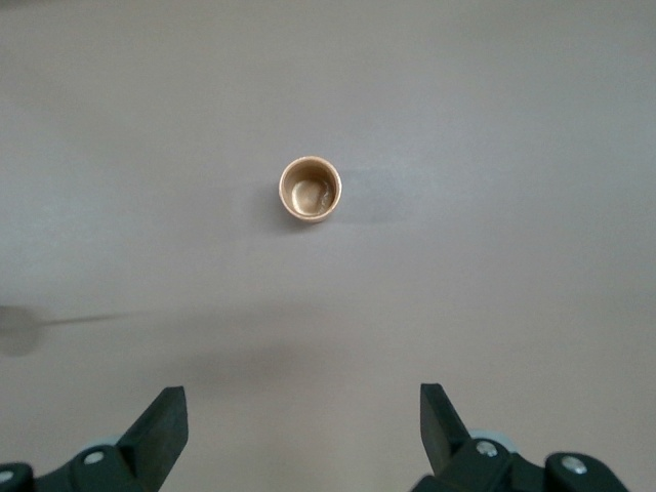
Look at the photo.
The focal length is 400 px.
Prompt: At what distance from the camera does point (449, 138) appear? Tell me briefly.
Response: Somewhere near 636 millimeters.

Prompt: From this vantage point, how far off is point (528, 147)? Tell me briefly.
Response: 639 millimeters or so.

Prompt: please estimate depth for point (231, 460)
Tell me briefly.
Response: Depth: 653 millimeters.

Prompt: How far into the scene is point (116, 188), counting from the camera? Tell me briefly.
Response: Roughly 629 millimeters from the viewpoint.

